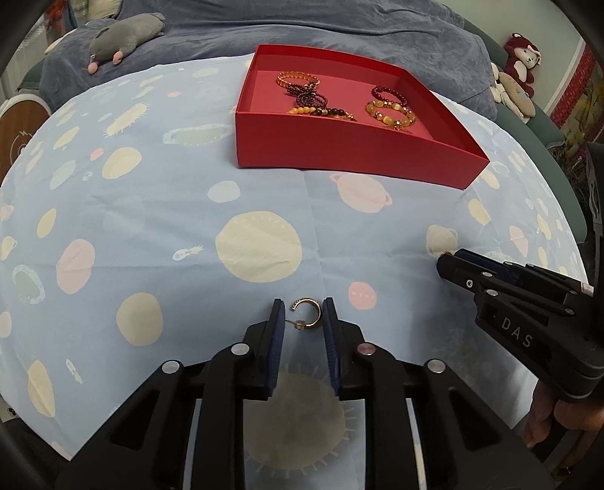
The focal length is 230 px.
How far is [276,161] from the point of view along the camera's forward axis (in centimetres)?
16.7

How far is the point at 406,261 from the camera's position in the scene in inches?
6.04

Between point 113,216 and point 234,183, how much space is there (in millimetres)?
103

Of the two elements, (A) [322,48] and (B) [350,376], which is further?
(A) [322,48]

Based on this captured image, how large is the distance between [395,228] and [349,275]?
56 mm

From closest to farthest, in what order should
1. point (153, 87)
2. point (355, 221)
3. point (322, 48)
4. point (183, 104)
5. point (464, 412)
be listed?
point (464, 412)
point (355, 221)
point (183, 104)
point (153, 87)
point (322, 48)

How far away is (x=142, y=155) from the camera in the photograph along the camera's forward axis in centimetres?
16.7

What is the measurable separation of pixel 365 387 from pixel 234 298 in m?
0.086

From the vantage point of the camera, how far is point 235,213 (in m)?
0.151

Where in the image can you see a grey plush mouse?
(124,38)

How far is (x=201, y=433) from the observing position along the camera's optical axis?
40mm

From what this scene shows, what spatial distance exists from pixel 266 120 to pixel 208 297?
0.377 feet

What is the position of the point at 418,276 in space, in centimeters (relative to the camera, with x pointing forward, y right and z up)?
(14.9, 8.2, -2.2)

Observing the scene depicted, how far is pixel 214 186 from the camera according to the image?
16.0cm

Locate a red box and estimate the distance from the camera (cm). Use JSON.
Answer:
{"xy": [340, 158], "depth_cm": 17.1}

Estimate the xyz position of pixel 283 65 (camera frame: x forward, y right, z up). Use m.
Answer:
(0.272, -0.029, 0.272)

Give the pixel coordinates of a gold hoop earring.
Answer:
(308, 315)

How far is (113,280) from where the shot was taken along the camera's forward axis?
11.4 cm

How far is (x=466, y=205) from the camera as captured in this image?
19.8 cm

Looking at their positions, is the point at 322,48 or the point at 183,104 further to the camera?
the point at 322,48
